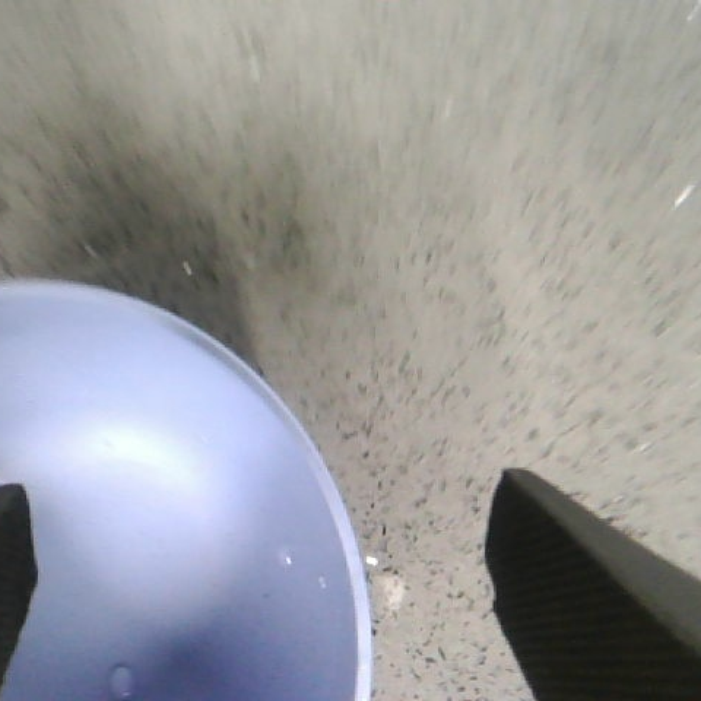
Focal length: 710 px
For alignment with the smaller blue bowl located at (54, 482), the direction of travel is left.
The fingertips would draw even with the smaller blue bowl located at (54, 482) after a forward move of 9 cm.
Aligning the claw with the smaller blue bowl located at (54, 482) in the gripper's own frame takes 6 cm left and 5 cm down.
